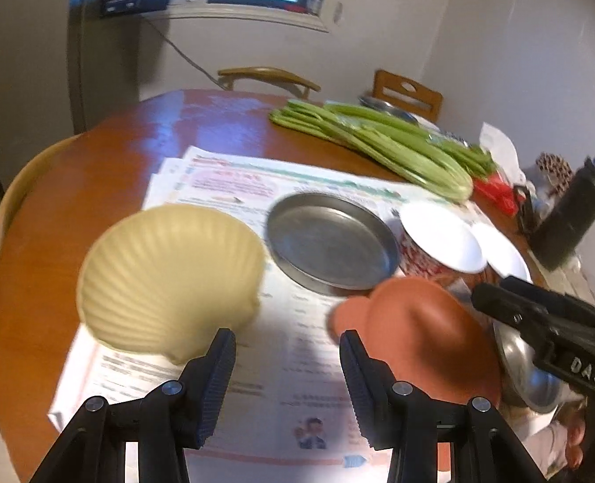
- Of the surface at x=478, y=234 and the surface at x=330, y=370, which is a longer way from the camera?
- The surface at x=478, y=234.
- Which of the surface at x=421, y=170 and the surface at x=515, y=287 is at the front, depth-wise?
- The surface at x=515, y=287.
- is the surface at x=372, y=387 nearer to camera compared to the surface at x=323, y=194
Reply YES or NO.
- YES.
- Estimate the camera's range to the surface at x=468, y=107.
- Approx. 101.0 cm.
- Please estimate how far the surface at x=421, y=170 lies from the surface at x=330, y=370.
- Approx. 37.7 cm.
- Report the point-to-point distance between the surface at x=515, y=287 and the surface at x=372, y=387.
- Approx. 16.7 cm.
